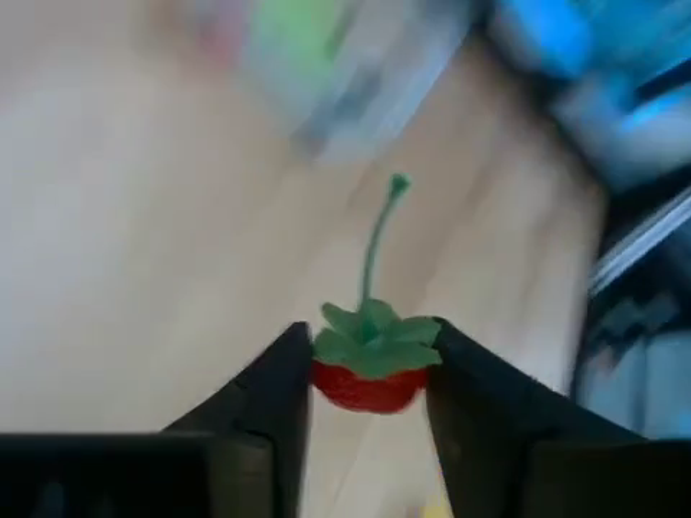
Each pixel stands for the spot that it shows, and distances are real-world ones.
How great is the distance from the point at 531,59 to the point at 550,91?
46 millimetres

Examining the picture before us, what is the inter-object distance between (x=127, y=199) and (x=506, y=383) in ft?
0.762

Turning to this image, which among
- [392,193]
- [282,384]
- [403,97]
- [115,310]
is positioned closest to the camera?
[282,384]

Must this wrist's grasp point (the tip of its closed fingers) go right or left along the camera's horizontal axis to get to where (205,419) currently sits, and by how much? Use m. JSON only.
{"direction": "left", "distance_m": 0.021}

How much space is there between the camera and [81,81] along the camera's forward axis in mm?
251

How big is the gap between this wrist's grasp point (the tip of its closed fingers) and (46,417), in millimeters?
174

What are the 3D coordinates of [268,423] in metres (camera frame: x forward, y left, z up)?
(0.060, 0.010, -0.022)

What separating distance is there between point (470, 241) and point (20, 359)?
0.343m

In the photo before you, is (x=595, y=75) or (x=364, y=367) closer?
(x=364, y=367)

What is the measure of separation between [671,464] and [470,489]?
0.138ft

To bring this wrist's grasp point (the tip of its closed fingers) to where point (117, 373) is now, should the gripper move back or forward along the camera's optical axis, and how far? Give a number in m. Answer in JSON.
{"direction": "forward", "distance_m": 0.114}

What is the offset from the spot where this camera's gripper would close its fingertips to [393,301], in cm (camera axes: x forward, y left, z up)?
(23.8, -3.2, -1.1)

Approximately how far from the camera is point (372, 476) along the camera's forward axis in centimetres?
30.0

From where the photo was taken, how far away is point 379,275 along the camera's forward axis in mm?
347

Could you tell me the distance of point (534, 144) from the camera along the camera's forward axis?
54.0 cm

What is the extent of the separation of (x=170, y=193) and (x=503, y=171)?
343mm

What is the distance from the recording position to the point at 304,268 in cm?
30.9

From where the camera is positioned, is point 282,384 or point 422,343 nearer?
point 282,384

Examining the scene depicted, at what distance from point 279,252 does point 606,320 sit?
0.411 meters

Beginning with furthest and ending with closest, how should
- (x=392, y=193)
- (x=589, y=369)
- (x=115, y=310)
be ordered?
(x=589, y=369) > (x=392, y=193) > (x=115, y=310)

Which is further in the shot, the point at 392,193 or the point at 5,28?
the point at 392,193

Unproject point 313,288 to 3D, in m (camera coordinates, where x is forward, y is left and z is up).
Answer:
(0.309, 0.022, -0.020)

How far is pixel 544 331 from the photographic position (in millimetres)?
452

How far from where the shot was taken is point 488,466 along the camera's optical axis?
2.71 inches

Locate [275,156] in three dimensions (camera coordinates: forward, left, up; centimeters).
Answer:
(31.8, 4.8, 7.1)

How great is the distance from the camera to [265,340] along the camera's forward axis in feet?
0.916

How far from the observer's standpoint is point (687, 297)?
0.651 meters
